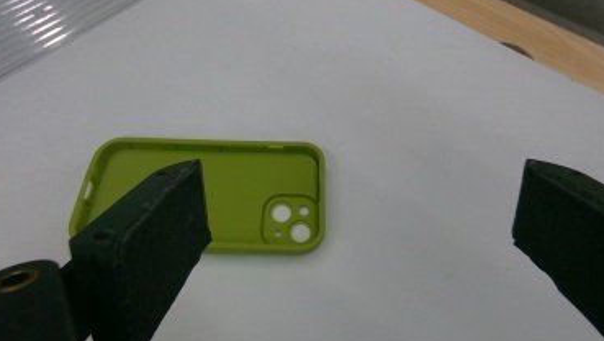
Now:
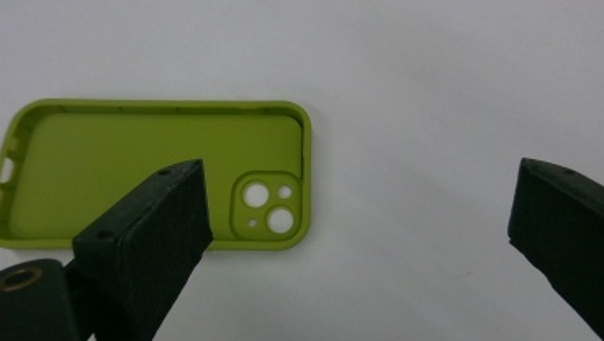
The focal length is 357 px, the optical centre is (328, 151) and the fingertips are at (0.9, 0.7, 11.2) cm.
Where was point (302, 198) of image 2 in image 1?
[318, 215]
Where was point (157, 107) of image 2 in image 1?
[206, 145]
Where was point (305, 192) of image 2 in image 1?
[320, 211]
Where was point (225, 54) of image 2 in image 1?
[256, 109]
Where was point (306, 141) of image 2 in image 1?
[321, 173]
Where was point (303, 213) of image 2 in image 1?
[319, 227]
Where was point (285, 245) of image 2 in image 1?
[304, 250]
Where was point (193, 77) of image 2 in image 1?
[232, 125]
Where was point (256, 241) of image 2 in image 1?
[282, 247]
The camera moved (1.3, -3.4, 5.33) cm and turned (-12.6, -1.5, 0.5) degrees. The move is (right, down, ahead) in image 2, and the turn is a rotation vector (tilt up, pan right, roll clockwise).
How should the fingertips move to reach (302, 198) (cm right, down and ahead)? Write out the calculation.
In image 1: (318, 215)
Lens distortion: small
With the camera's turn undone = (318, 215) rotated by (12.6, 1.5, -0.5) degrees = (328, 136)
Disparity in y = 136 - 198 = -62 px
Pixels from centre = 136 - 151 = -15 px
Depth = (focal length * move down - pixels from centre * move ahead) / disparity = (357 * (-3.4) - (-15) * 5.33) / (-62) = (-1213.8 - (-79.95)) / (-62) = -1133.85 / (-62) = 18.3 cm
Right of the camera = (x - centre x) * depth / focal length = (302 - 328) * 18.3 / 357 = -1.3 cm
Down from the camera = (y - centre y) * depth / focal length = (198 - 151) * 18.3 / 357 = 2.4 cm
From the fingertips = (right, down, depth) - fingertips = (-1.3, 2.4, 18.3) - (0.9, 0.7, 11.2) = (-2.2, 1.7, 7.1) cm
Is that point where the fingertips would close? no
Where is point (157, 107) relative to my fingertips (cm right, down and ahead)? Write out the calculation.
In image 1: (206, 145)
Lens distortion: small
With the camera's turn undone = (206, 145) rotated by (12.6, 1.5, -0.5) degrees = (213, 66)
Disparity in x = 213 - 157 = 56 px
Pixels from centre = 213 - 328 = -115 px
Depth = (focal length * move right - pixels from centre * move ahead) / disparity = (357 * 1.3 - (-115) * 5.33) / 56 = (464.1 - (-612.95)) / 56 = 1077.05 / 56 = 19.2 cm
Right of the camera = (x - centre x) * depth / focal length = (157 - 328) * 19.2 / 357 = -9.2 cm
Down from the camera = (y - centre y) * depth / focal length = (107 - 151) * 19.2 / 357 = -2.4 cm
From the fingertips = (right, down, depth) - fingertips = (-9.2, -2.4, 19.2) - (0.9, 0.7, 11.2) = (-10.1, -3.1, 8.0) cm
Is that point where the fingertips would close? no
